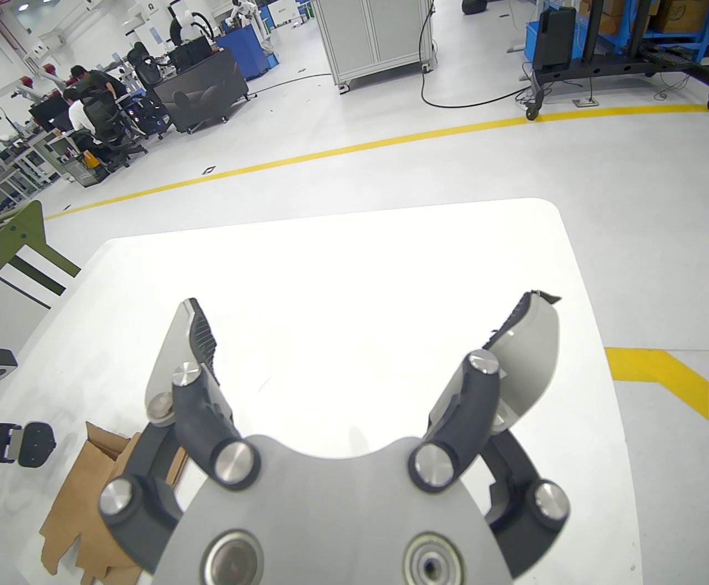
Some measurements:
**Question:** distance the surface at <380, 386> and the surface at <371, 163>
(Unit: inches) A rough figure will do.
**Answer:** 67 in

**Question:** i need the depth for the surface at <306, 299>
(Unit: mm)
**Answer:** 380 mm

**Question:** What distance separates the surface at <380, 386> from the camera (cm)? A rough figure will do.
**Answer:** 28 cm

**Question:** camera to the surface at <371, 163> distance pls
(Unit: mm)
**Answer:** 1730 mm

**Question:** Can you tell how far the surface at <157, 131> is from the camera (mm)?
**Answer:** 3920 mm

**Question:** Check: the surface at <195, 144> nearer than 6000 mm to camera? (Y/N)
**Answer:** Y

